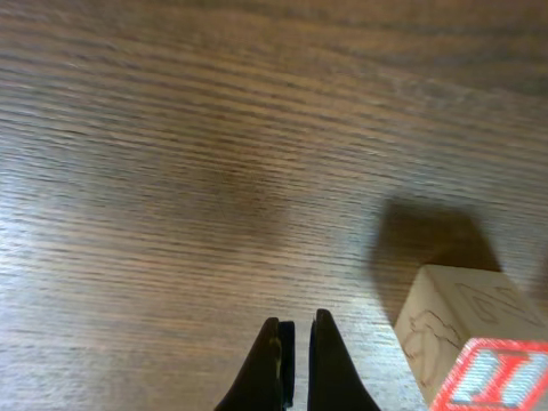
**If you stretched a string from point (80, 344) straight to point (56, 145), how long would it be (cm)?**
6.7 cm

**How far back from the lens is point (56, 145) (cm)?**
9.4 cm

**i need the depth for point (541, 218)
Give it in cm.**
11.0 cm

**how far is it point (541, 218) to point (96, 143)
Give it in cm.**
12.9 cm

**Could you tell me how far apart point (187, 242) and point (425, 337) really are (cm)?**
7.4 cm

